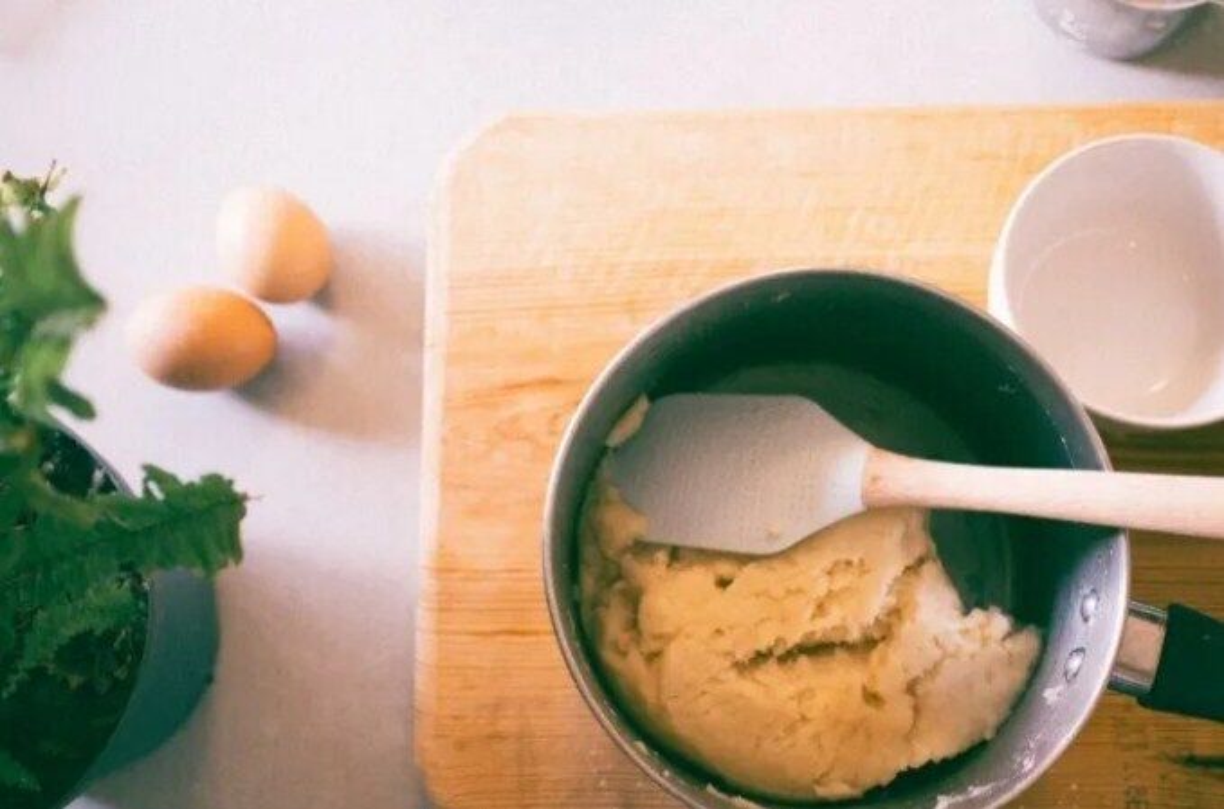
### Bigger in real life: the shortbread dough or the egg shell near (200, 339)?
The shortbread dough.

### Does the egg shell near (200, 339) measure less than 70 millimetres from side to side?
Yes.

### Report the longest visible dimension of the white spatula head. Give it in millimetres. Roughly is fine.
Roughly 85 millimetres.

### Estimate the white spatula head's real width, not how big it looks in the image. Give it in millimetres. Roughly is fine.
Roughly 53 millimetres.

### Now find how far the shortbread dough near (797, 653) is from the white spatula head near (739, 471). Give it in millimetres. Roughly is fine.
Roughly 65 millimetres.

